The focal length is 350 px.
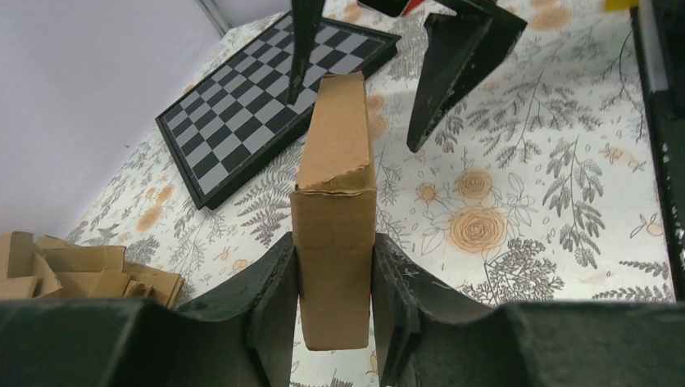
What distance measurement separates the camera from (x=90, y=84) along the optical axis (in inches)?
23.18

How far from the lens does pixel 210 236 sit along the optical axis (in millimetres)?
390

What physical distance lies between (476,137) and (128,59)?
25.01 inches

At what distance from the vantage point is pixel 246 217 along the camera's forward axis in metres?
0.38

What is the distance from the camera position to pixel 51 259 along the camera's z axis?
411 mm

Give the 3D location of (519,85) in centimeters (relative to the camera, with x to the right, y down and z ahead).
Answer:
(16.6, -10.2, 32.8)

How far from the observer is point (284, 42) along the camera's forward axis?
57.1 cm

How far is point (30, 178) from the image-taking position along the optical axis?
1.720ft

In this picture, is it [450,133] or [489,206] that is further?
[450,133]

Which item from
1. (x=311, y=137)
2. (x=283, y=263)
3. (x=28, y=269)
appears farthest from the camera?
(x=28, y=269)

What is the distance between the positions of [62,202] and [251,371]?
649mm

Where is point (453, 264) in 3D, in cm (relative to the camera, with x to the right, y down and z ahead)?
(8.0, 5.1, 25.2)

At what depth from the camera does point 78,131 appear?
57.5cm

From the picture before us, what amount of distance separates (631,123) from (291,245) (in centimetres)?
27.8

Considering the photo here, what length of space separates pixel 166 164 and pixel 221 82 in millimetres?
163

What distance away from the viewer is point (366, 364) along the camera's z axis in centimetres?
23.6

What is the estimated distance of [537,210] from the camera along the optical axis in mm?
249

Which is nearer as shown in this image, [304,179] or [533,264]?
[304,179]

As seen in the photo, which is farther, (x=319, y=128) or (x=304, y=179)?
(x=319, y=128)

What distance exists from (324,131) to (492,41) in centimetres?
11.2

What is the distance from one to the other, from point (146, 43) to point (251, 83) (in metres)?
0.30

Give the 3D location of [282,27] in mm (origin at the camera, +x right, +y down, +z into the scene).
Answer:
(-105, -291, 616)

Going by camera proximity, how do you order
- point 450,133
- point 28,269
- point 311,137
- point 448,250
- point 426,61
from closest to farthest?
point 311,137 < point 426,61 < point 448,250 < point 450,133 < point 28,269
